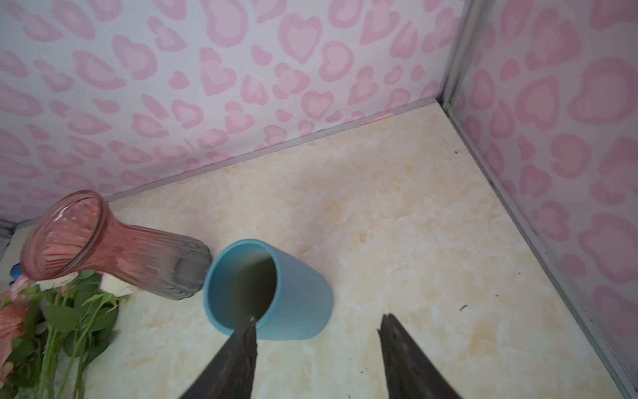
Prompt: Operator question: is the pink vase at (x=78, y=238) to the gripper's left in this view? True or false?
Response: True.

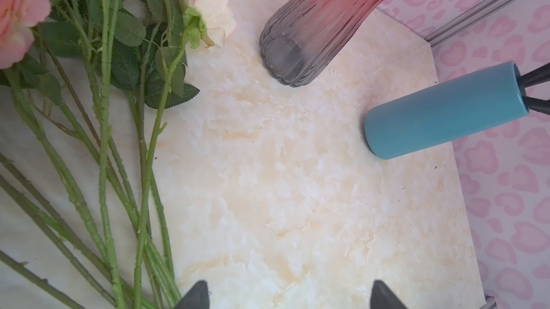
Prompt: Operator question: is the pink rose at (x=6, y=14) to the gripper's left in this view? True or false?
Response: True.

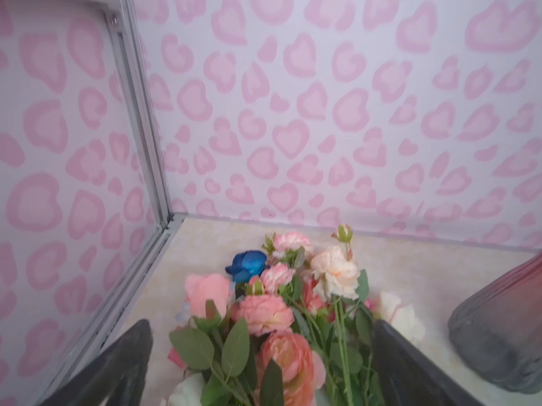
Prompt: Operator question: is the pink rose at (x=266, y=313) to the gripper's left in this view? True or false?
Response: False.

